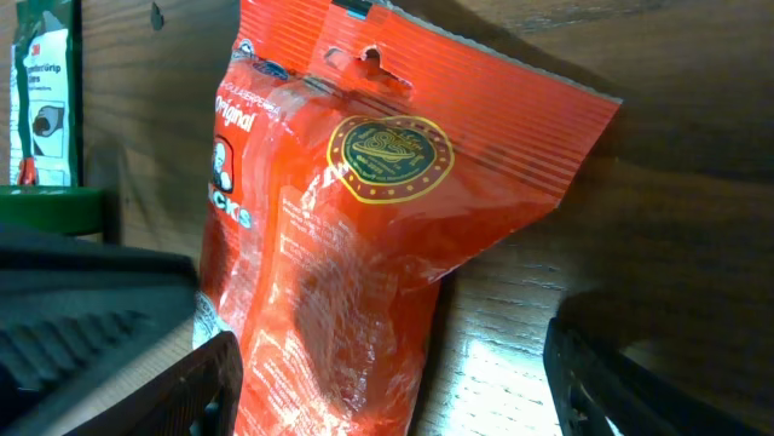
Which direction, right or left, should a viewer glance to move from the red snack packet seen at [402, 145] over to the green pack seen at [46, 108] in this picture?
Left
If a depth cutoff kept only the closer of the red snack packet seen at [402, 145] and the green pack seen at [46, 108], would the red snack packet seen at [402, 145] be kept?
Yes
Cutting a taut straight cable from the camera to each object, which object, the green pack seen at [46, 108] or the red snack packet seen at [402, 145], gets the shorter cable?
The red snack packet
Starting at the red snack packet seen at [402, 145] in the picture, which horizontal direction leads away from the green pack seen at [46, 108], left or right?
Right
